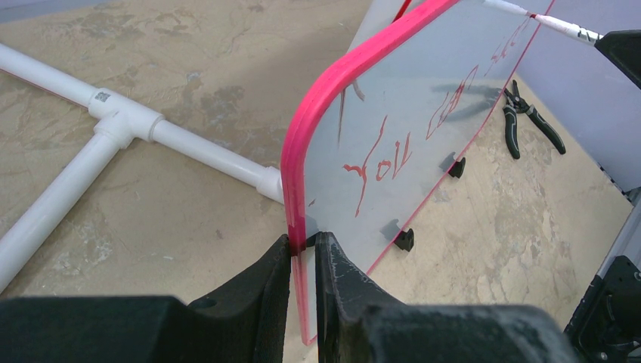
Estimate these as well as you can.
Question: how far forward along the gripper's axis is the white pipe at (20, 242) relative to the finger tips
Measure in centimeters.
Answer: Estimated 6.4 centimeters.

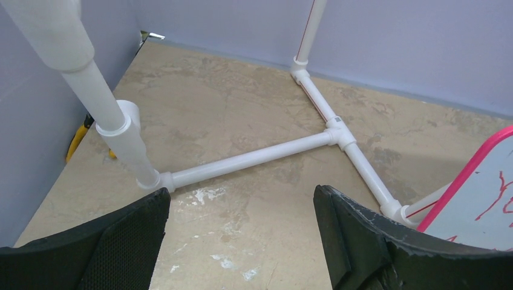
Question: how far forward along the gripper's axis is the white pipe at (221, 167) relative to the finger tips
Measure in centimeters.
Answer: Estimated 18.2 centimeters.

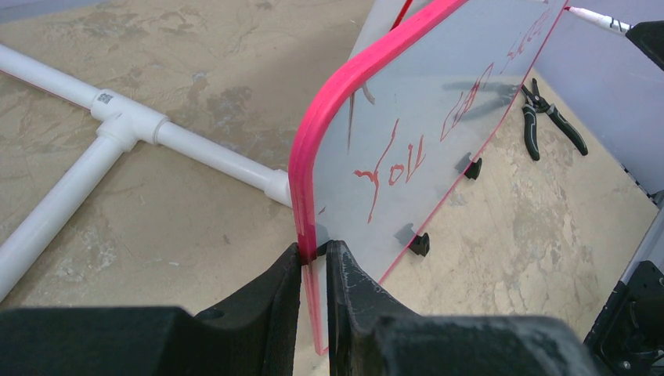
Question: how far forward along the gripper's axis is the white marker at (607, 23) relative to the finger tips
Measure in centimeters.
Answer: Estimated 22.4 centimeters.

